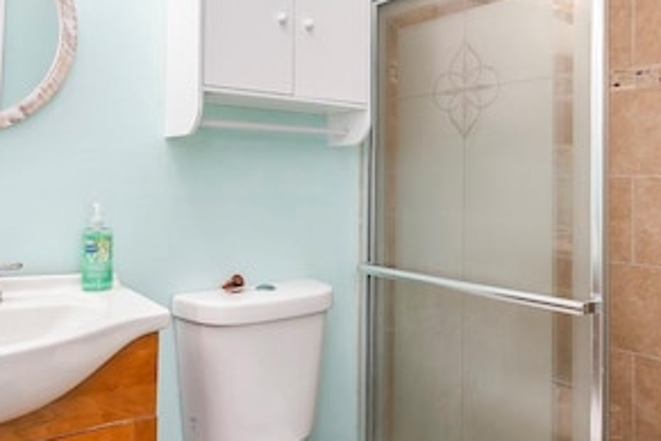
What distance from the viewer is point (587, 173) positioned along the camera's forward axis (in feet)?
4.28

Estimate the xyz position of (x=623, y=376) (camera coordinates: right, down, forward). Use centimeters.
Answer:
(102, 54, 219)

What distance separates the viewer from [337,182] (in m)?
1.86

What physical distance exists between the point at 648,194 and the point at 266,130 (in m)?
1.36

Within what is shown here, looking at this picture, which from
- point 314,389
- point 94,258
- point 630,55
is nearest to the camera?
point 94,258

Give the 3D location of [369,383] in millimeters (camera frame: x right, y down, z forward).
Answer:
(115, 514, 1958)

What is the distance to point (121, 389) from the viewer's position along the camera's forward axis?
1084 millimetres

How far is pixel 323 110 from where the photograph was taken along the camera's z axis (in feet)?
5.68

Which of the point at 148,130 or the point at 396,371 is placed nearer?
the point at 148,130

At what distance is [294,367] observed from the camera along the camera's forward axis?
155cm

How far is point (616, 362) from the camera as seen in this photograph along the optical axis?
2207 mm

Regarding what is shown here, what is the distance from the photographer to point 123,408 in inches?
42.8

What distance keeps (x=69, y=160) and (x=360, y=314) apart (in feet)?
3.36

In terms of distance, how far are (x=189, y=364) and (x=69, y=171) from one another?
558 millimetres

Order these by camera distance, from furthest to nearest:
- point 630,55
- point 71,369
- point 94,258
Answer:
point 630,55 → point 94,258 → point 71,369

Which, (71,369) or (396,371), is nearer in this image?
(71,369)

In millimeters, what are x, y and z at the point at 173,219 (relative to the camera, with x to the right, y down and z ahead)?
(-417, -8, 1537)

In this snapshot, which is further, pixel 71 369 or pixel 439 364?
pixel 439 364

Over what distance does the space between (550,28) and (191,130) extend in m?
0.86

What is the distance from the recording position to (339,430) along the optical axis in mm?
1941

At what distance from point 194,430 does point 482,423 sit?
75 cm

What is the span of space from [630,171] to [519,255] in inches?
37.3

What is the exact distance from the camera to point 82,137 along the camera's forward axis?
4.52 feet
